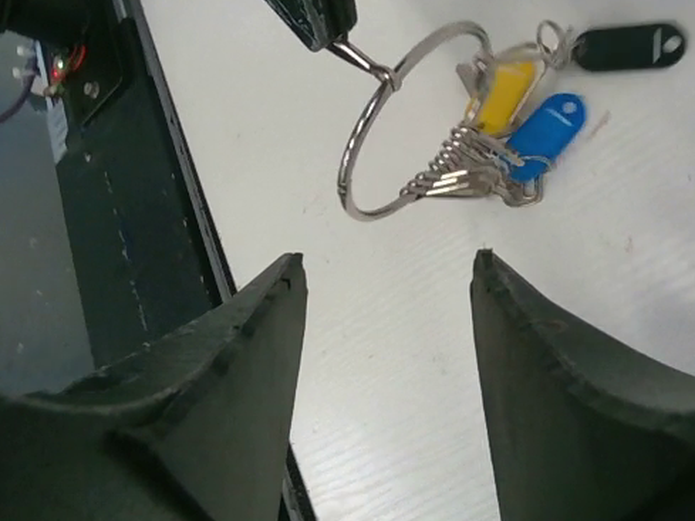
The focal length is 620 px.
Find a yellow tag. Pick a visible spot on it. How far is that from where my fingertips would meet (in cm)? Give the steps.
Where the fingertips would meet: at (387, 267), depth ~ 14.9 cm
Yellow tag: at (515, 74), depth ~ 30.0 cm
Forward = object depth - fingertip depth = 30.0 - 14.9 = 15.1 cm
Right of the fingertips ~ 6.1 cm
Down from the fingertips ~ -7.6 cm
Straight-line distance = sqrt(forward**2 + right**2 + down**2) = sqrt(15.1**2 + 6.1**2 + (-7.6)**2) = 18.0 cm
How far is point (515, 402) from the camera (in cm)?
9.5
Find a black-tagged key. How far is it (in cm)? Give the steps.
Pixel: (624, 47)
Edges: (572, 51), (686, 44)
Size in pixels = sqrt((686 - 572)**2 + (51 - 44)**2) = 114 px
Real size ~ 4.8 cm
Depth = focal length * real size / size in pixels = 620 * 4.8 / 114 = 26.1 cm
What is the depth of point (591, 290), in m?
0.269
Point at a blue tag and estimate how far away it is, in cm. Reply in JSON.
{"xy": [545, 135], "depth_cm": 28.0}
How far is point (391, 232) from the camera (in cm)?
33.0
